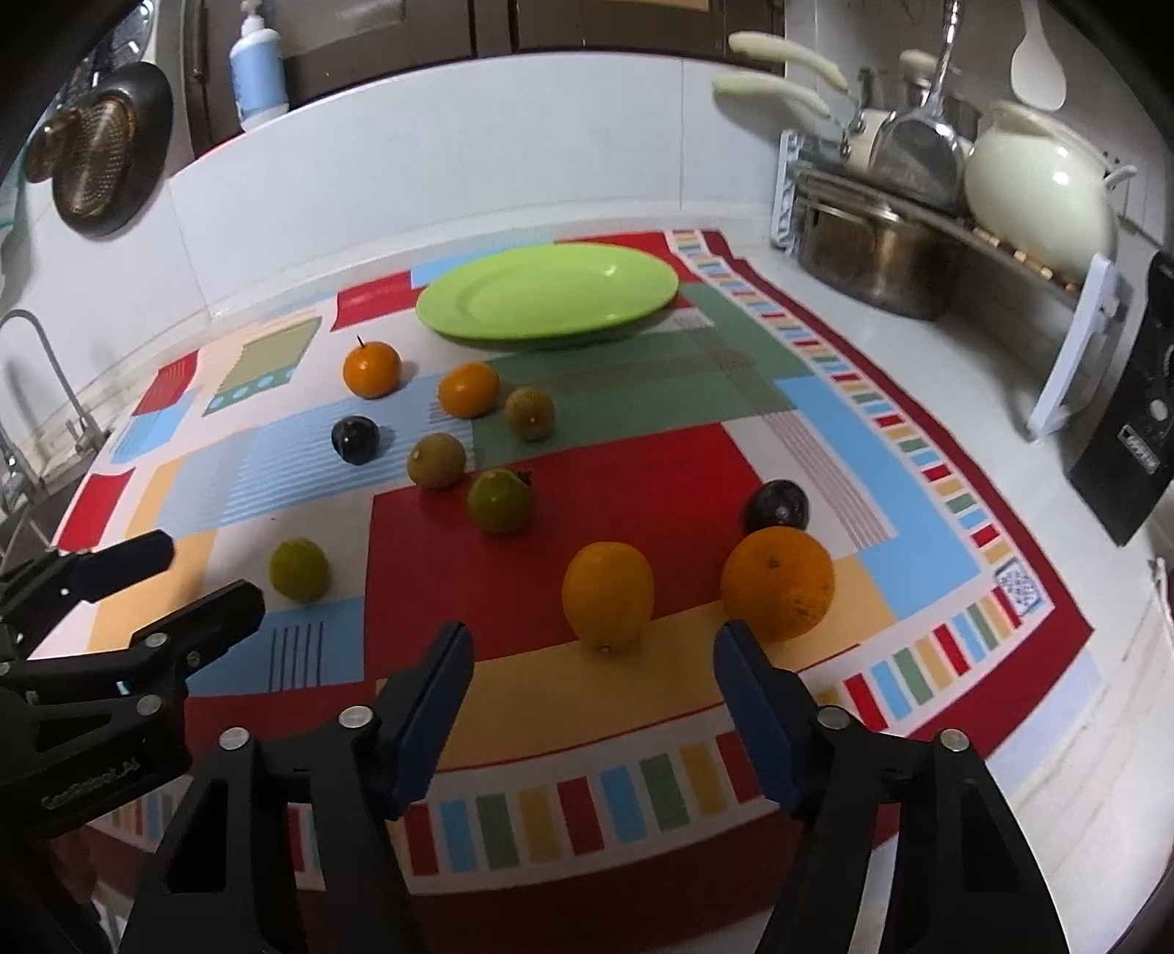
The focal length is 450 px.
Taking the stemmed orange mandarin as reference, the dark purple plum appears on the right side in the photo.
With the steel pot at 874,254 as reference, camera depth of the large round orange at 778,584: closer.
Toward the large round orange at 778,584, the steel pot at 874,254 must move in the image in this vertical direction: down.
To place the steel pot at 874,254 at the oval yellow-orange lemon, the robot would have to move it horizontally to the left in the image.
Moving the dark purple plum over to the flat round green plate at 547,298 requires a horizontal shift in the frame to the left.
